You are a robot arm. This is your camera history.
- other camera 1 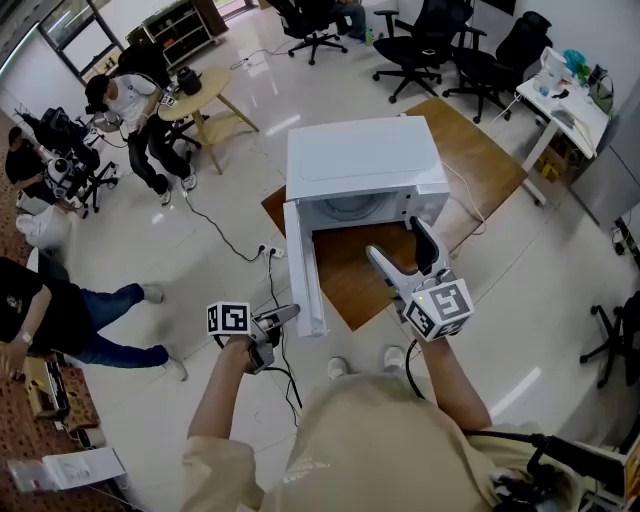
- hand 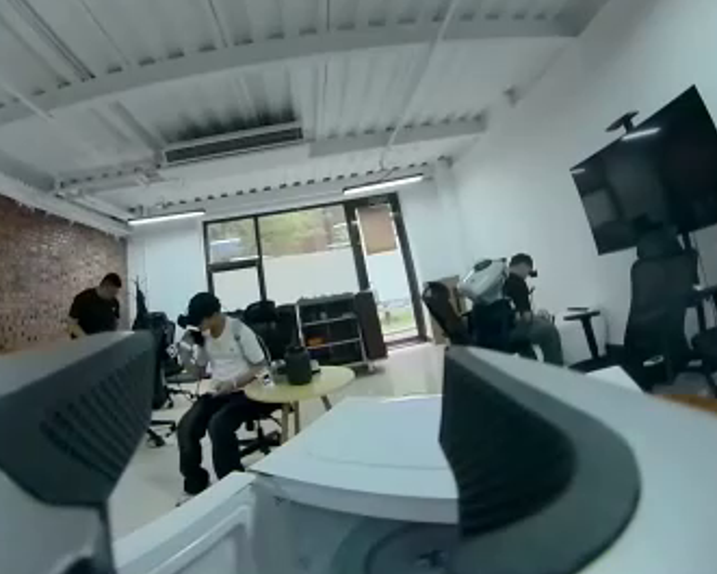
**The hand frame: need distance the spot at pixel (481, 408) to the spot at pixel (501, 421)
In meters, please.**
Around 0.007 meters.

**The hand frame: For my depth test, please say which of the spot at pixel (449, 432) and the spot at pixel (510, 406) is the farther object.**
The spot at pixel (449, 432).

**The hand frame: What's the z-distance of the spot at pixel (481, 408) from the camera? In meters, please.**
Around 0.080 meters.

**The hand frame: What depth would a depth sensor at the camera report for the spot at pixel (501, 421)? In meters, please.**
Around 0.073 meters.

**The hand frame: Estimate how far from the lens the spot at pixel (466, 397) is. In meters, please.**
Around 0.085 meters.

